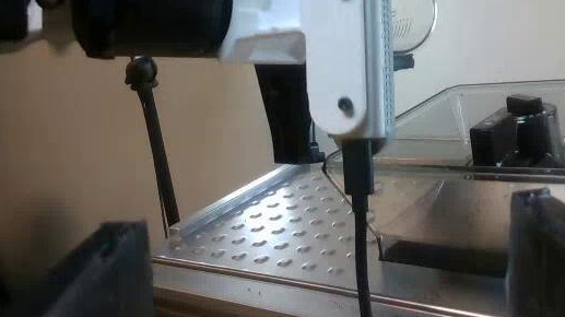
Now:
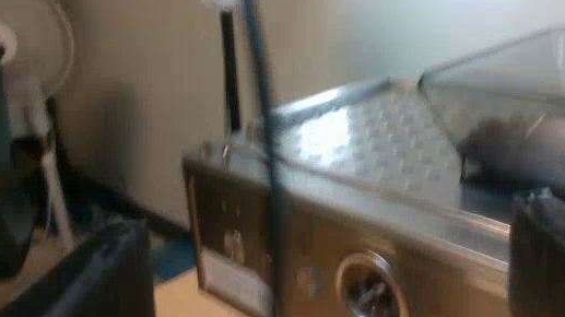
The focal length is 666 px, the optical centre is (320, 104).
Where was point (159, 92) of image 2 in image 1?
[91, 200]
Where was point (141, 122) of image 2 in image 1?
[76, 235]
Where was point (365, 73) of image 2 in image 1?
hidden
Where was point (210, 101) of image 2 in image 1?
[145, 200]
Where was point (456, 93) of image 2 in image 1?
hidden
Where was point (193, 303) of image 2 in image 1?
out of view
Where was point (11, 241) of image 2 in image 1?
out of view
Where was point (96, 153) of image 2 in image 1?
[33, 275]
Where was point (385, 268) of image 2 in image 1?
out of view
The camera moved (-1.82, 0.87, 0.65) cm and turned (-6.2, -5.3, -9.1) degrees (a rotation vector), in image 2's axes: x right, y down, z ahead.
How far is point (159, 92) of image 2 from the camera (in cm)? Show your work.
Match in image 1: (91, 200)
Lens distortion: small
Without the rotation = (91, 200) rotated by (6.2, 5.3, 9.1) degrees = (153, 95)
Disparity in x = 153 − 159 = -6 px, too small to triangulate
Depth by eye ≈ 206.5 cm
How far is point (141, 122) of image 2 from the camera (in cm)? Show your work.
Match in image 1: (76, 235)
Lens distortion: small
Without the rotation = (76, 235) rotated by (6.2, 5.3, 9.1) degrees = (135, 125)
Disparity in x = 135 − 141 = -6 px, too small to triangulate
Depth by eye ≈ 218.8 cm
